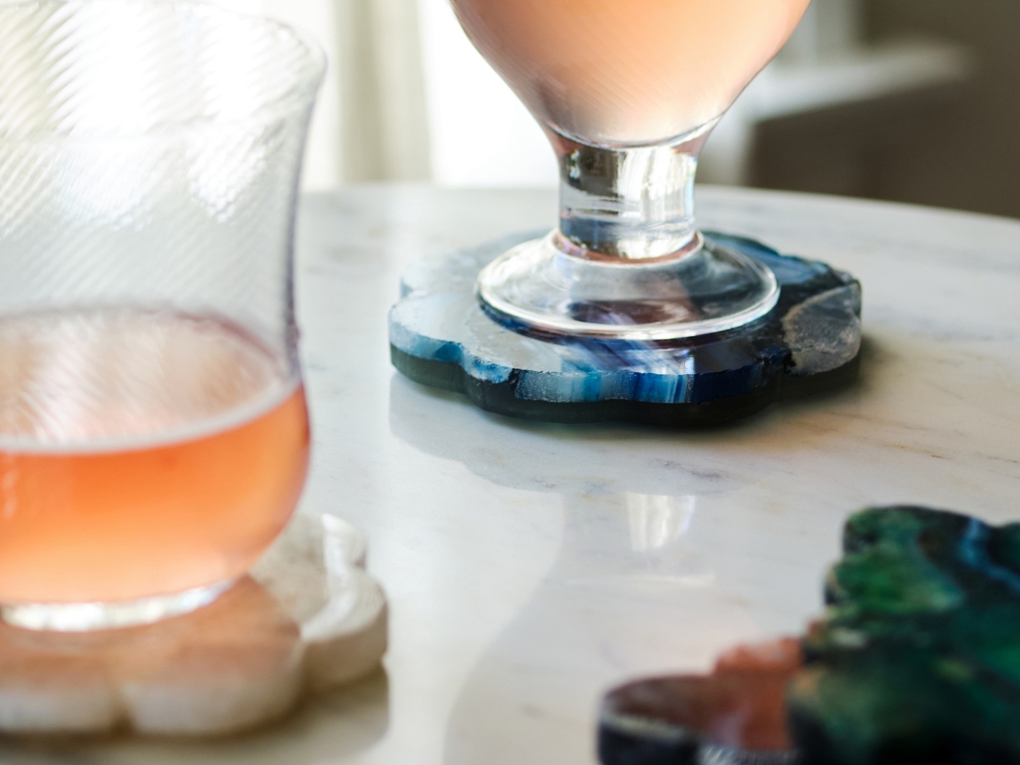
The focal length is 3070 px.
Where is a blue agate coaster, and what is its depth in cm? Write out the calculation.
Location: (626, 366)
Edge pixels: (393, 347), (859, 347)
Size in pixels = 859 - 393 = 466 px
Real size: about 9.5 cm
Depth = focal length * real size / size in pixels = 3070 * 9.5 / 466 = 62.6 cm
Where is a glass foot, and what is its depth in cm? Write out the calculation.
Location: (628, 289)
Edge pixels: (479, 289), (778, 293)
Size in pixels = sqrt((778 - 479)^2 + (293 - 289)^2) = 299 px
Real size: about 6.3 cm
Depth = focal length * real size / size in pixels = 3070 * 6.3 / 299 = 64.7 cm
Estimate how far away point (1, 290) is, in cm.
53.7
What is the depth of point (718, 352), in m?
0.62
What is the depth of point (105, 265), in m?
0.53
